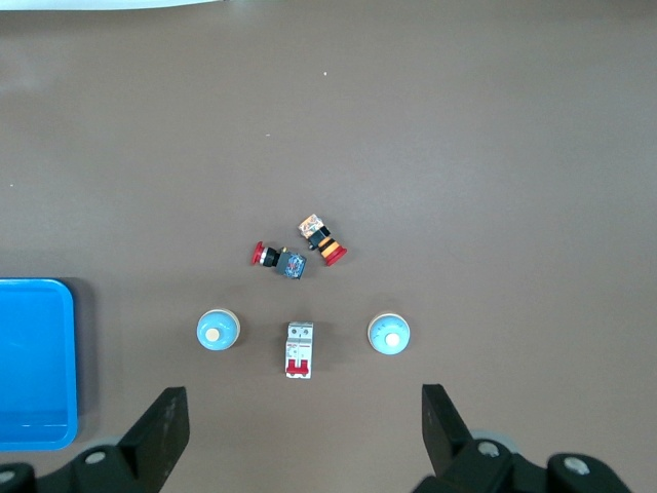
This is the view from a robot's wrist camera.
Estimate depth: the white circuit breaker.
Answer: About 58.2 cm.
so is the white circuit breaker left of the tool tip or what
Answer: Yes.
